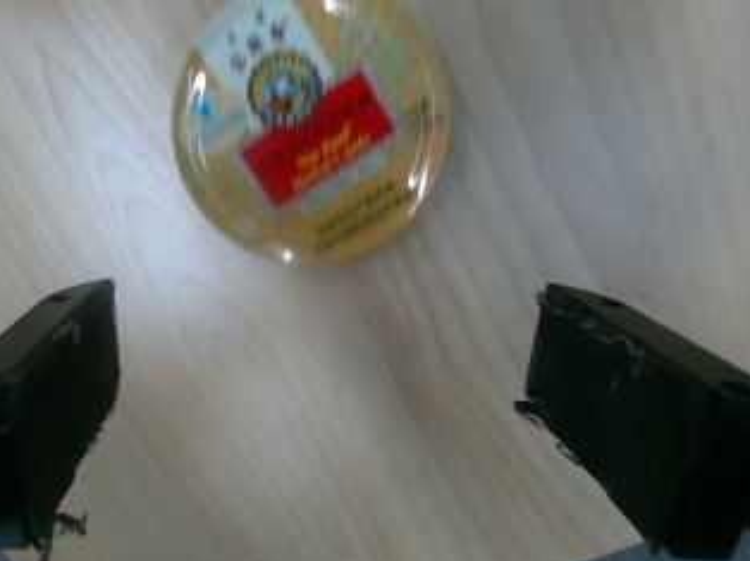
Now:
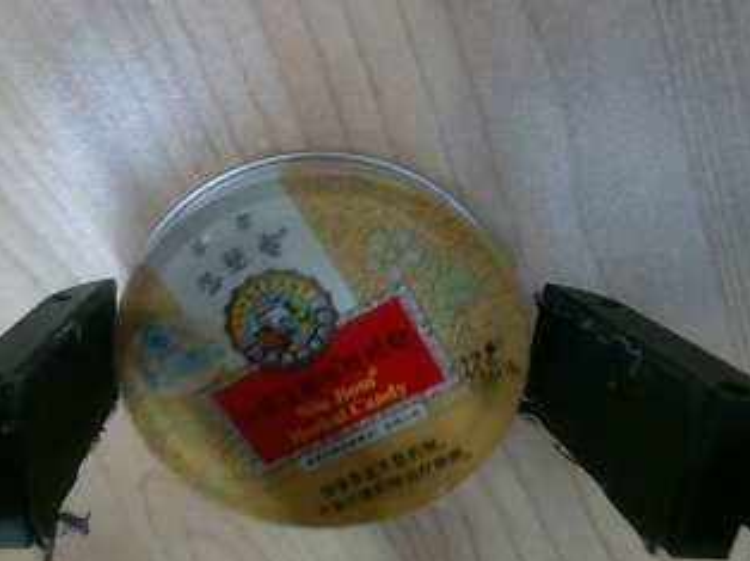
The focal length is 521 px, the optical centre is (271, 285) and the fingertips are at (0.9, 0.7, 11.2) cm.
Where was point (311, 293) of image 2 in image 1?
[304, 68]
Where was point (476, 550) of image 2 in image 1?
[438, 337]
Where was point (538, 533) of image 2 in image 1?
[484, 321]
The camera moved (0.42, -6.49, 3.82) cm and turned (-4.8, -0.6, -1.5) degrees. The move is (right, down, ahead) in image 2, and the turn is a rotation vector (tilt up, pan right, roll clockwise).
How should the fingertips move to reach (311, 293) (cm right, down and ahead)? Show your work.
In image 1: (304, 68)
Lens distortion: small
Without the rotation = (304, 68) rotated by (4.8, 0.6, 1.5) degrees = (317, 16)
Parallax in y = 16 - 293 = -277 px
Pixels from centre = 16 - 285 = -269 px
Depth = (focal length * move down - pixels from centre * move ahead) / parallax = (521 * (-6.49) - (-269) * 3.82) / (-277) = (-3381.29 - (-1027.58)) / (-277) = -2353.71 / (-277) = 8.5 cm
Right of the camera = (x - centre x) * depth / focal length = (311 - 271) * 8.5 / 521 = 0.7 cm
Down from the camera = (y - centre y) * depth / focal length = (293 - 285) * 8.5 / 521 = 0.1 cm
Offset = (right, down, depth) - fingertips = (0.7, 0.1, 8.5) - (0.9, 0.7, 11.2) = (-0.2, -0.6, -2.7) cm
Would closing now pinch that exact spot? maybe
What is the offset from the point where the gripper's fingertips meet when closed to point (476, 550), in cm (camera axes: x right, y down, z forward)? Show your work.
In image 1: (438, 337)
Lens distortion: small
Without the rotation = (438, 337) rotated by (4.8, 0.6, 1.5) degrees = (442, 298)
Parallax in y = 298 - 550 = -252 px
Pixels from centre = 298 - 285 = 13 px
Depth = (focal length * move down - pixels from centre * move ahead) / parallax = (521 * (-6.49) - 13 * 3.82) / (-252) = (-3381.29 - 49.66) / (-252) = -3430.95 / (-252) = 13.6 cm
Right of the camera = (x - centre x) * depth / focal length = (476 - 271) * 13.6 / 521 = 5.4 cm
Down from the camera = (y - centre y) * depth / focal length = (550 - 285) * 13.6 / 521 = 6.9 cm
Offset = (right, down, depth) - fingertips = (5.4, 6.9, 13.6) - (0.9, 0.7, 11.2) = (4.5, 6.2, 2.4) cm
Would closing now pinch that exact spot? no
